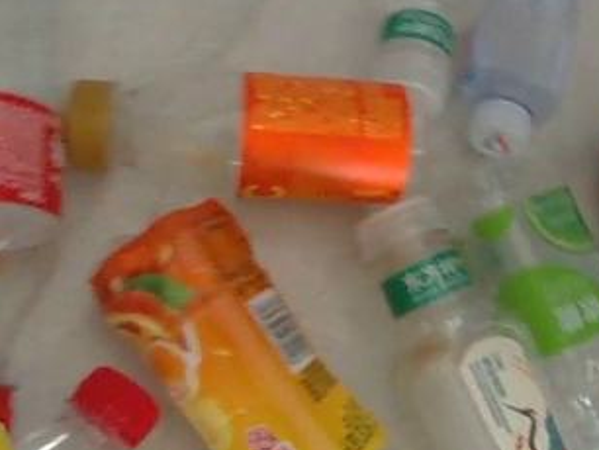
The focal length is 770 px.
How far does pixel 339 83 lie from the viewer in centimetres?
34.9

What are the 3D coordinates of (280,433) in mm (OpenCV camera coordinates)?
(-6, 76, 292)

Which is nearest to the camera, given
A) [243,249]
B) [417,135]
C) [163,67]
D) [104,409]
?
[104,409]

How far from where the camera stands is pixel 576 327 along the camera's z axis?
34.1 cm

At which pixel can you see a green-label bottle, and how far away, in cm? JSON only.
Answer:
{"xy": [572, 304], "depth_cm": 34.4}

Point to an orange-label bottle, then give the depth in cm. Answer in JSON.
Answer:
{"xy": [327, 137], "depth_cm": 33.5}

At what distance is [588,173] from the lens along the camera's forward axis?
442 millimetres

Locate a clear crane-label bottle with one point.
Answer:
[513,421]

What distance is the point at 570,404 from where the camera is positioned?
1.111 ft

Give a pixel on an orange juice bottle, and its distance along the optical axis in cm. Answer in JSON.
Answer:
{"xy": [239, 372], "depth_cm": 29.5}

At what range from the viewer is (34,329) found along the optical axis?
0.338 meters

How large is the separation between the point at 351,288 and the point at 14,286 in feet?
0.496

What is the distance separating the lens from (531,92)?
0.398 meters

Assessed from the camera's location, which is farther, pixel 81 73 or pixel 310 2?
pixel 310 2

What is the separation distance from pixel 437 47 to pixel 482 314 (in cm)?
13.9

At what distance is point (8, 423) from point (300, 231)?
15.3 centimetres

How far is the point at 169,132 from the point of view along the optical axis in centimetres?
38.3

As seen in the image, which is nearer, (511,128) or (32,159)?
(32,159)

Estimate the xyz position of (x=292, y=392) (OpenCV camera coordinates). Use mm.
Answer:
(-2, 62, 297)

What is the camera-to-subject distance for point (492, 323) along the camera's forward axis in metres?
0.334

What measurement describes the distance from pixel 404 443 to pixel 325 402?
8.0cm
